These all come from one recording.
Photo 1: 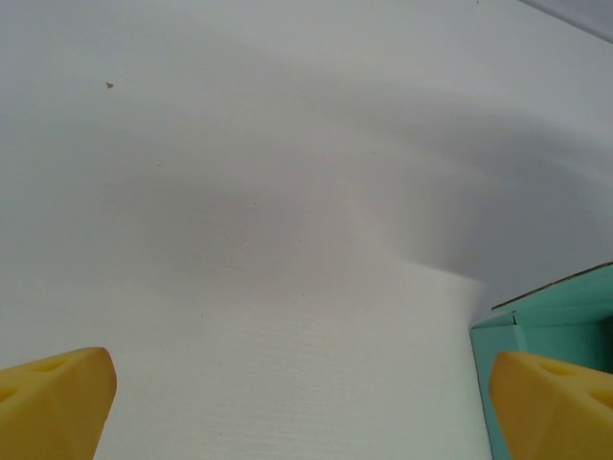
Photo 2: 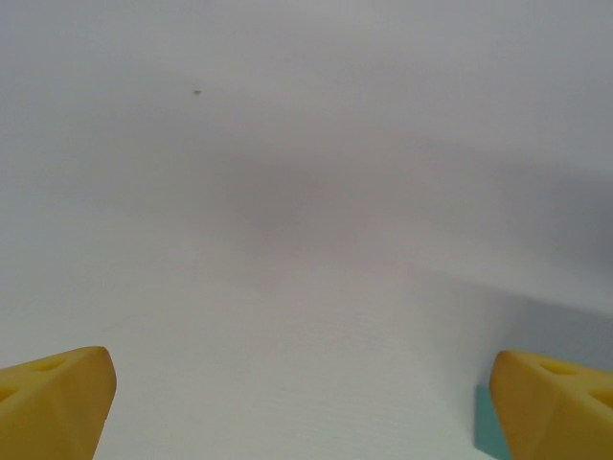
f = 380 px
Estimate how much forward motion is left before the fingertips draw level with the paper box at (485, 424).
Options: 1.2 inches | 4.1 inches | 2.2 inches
4.1 inches
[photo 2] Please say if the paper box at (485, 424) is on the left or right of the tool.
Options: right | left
right
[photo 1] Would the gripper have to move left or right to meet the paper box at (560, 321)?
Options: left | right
right
